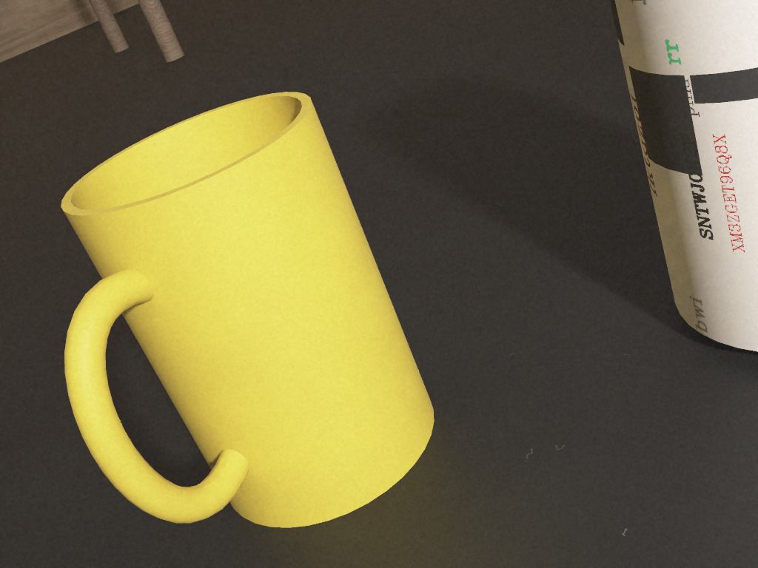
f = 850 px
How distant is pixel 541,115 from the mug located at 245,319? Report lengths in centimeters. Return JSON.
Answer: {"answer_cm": 32.6}
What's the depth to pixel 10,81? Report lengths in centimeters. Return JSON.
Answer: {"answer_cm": 173.8}
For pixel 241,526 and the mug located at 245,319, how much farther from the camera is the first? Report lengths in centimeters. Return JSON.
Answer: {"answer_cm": 4.5}
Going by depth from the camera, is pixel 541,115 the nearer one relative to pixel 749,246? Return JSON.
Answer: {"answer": false}
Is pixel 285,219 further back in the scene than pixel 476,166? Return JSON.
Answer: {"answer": false}
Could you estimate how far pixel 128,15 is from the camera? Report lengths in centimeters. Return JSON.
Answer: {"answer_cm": 215.9}
